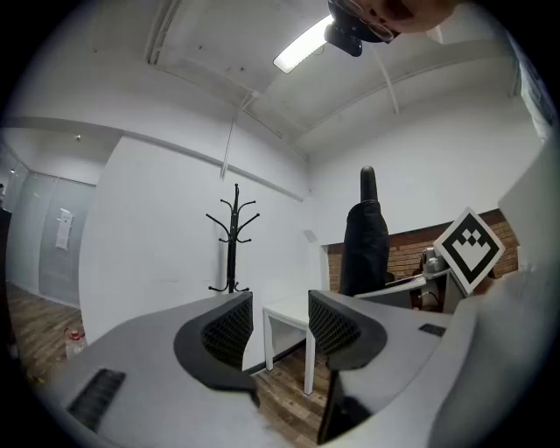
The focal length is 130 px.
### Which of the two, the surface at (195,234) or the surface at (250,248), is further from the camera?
The surface at (250,248).

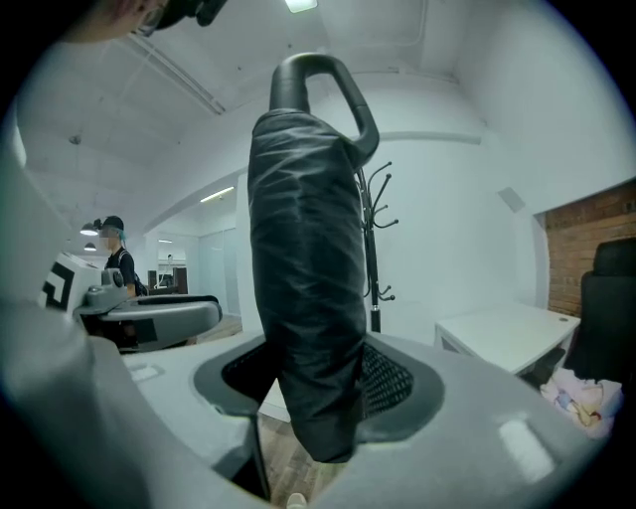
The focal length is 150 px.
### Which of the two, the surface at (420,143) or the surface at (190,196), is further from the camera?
The surface at (190,196).

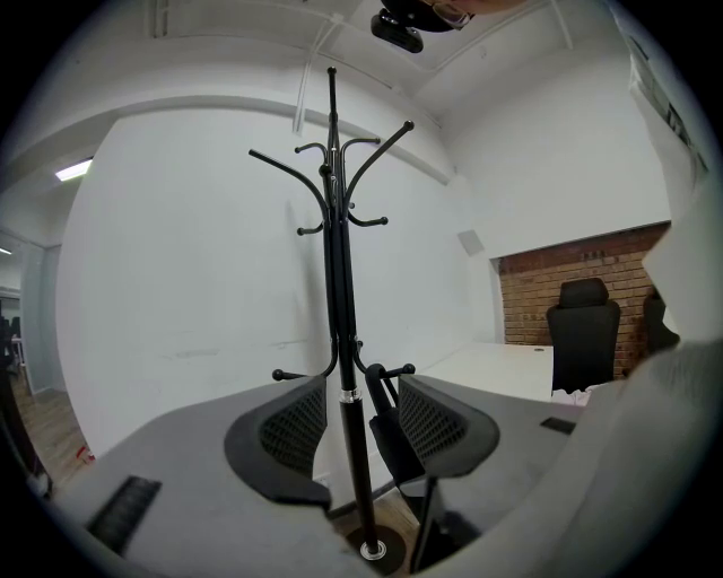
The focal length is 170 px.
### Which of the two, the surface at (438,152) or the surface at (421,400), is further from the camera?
The surface at (438,152).

